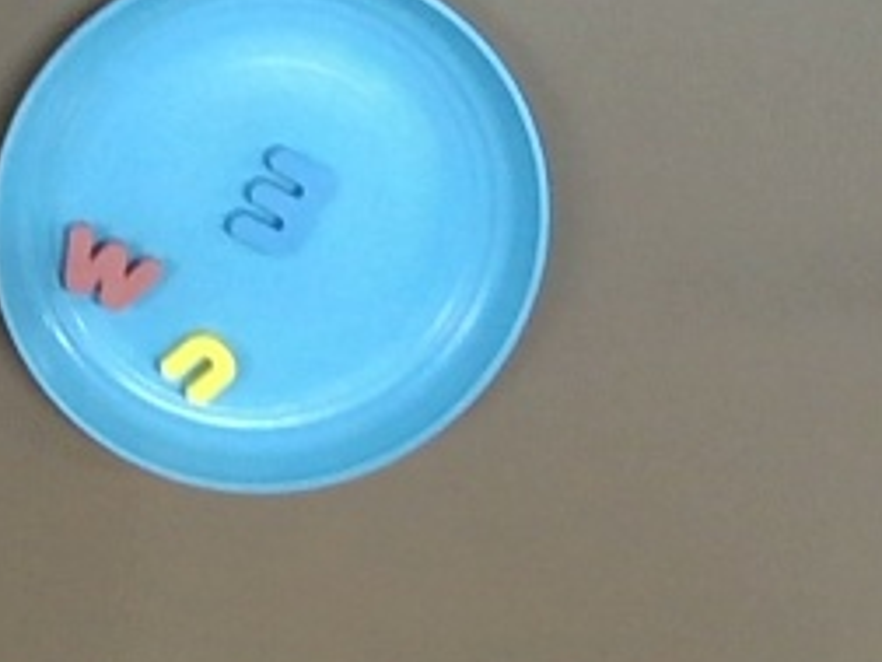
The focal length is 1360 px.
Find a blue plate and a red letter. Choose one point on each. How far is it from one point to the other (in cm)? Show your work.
Blue plate: pixel (271, 197), depth ≈ 48.6 cm
Red letter: pixel (99, 267), depth ≈ 48.5 cm
Gap across the image ≈ 6.6 cm
Depth gap = 48.6 - 48.5 = 0.1 cm
Straight-line distance = √(gap across the image² + depth gap²) = √(6.6² + 0.1²) = 6.6 cm
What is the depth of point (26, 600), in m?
0.54
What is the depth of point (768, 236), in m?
0.52
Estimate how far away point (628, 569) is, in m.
0.56
